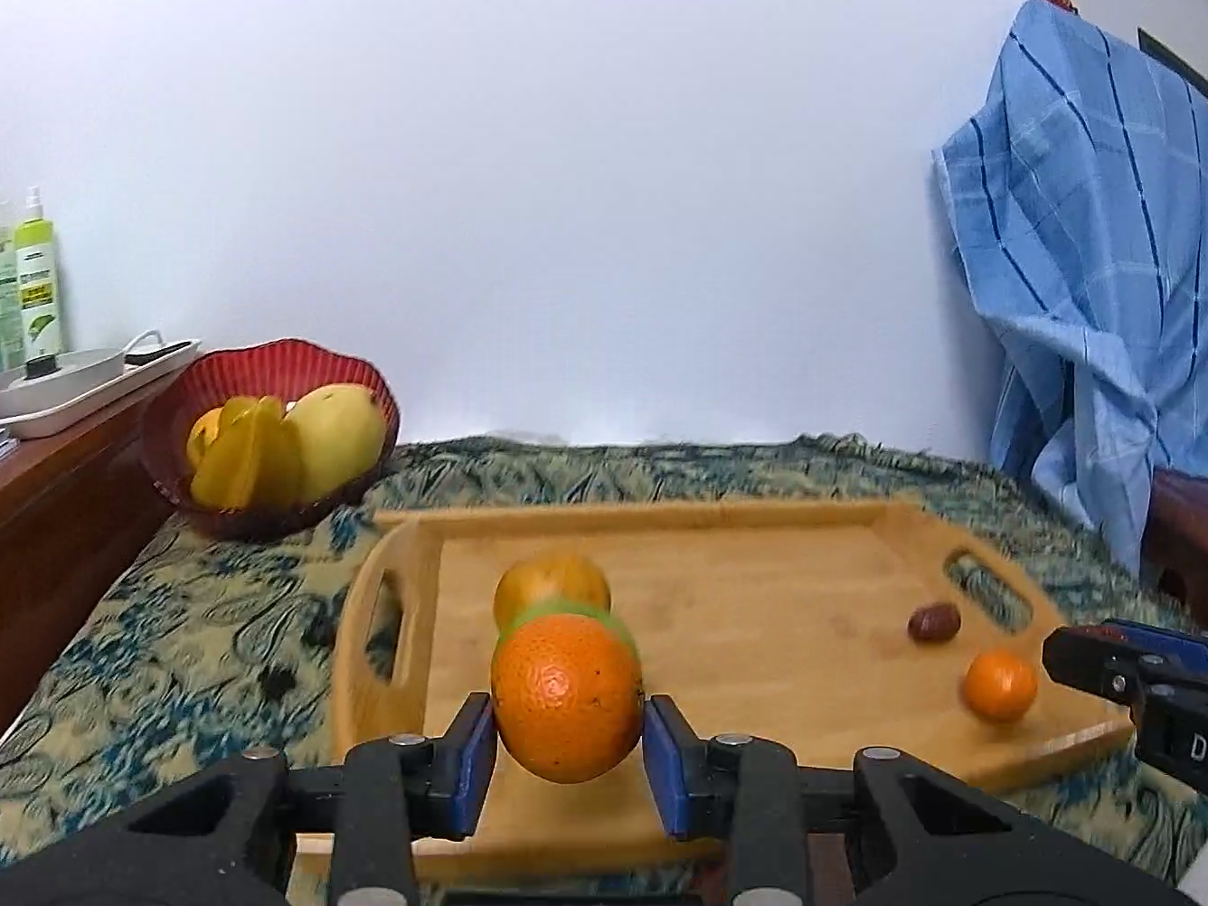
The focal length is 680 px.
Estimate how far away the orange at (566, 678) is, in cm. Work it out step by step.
Real size: about 3.8 cm
Edges: (566, 613), (566, 782)
Size in the image = 782 - 613 = 169 px
Distance = focal length * real size / size in the image = 680 * 3.8 / 169 = 15.3 cm
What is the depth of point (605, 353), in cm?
73.0
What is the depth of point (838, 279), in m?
0.71
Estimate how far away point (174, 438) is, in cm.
48.6
